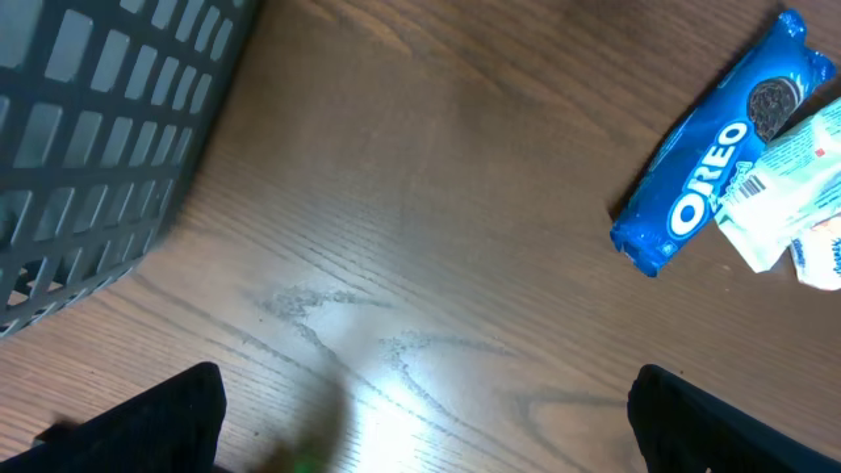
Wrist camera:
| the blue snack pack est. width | 5 cm |
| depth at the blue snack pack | 29 cm |
